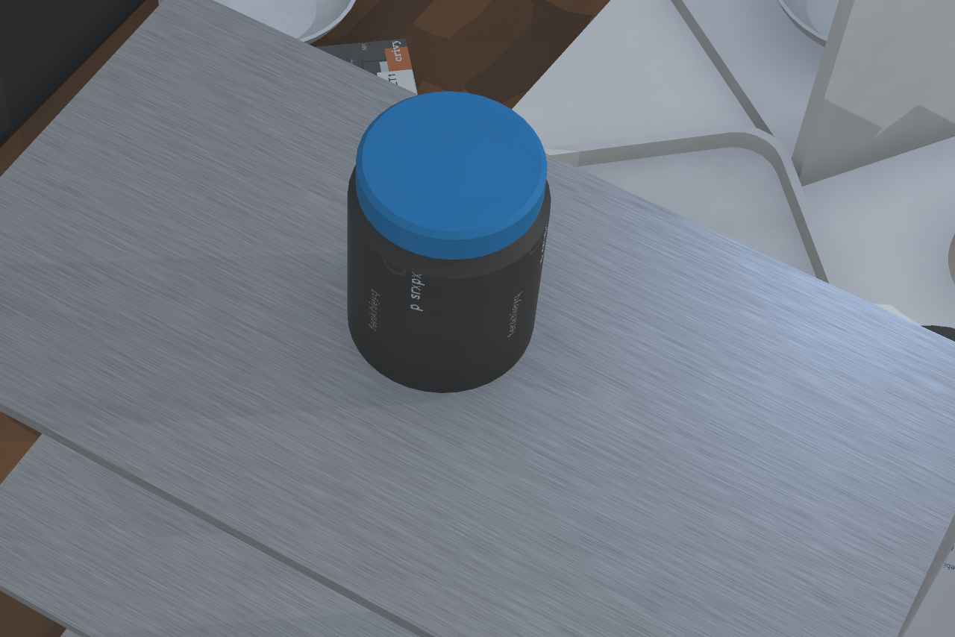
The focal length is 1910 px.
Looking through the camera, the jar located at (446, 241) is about 0.630 m away.
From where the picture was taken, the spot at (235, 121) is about 0.778 m away.
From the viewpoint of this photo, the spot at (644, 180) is 1.239 m away.
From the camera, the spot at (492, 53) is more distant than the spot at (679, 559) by 0.626 m.
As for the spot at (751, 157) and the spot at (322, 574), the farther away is the spot at (751, 157).
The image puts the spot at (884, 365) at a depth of 0.727 m.
